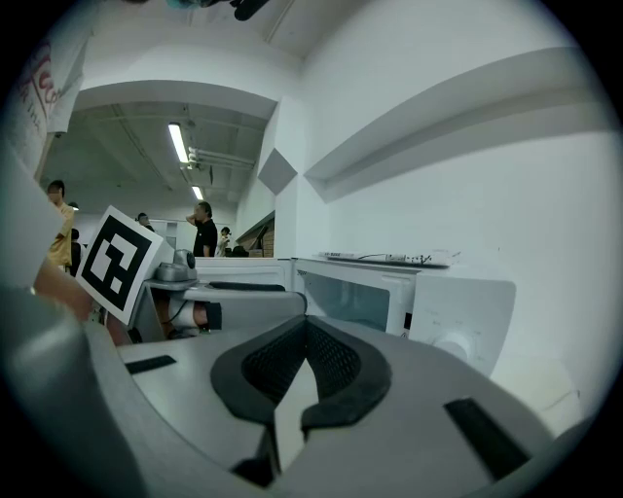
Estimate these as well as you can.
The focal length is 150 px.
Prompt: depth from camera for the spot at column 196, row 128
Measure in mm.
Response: 1834

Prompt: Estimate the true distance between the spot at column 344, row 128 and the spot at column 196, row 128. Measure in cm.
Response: 308.8

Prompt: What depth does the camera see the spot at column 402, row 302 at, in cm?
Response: 16.8

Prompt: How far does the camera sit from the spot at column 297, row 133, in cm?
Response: 77.8

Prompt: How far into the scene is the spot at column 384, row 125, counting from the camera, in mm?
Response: 401

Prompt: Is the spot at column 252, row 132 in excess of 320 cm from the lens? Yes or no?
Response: No.

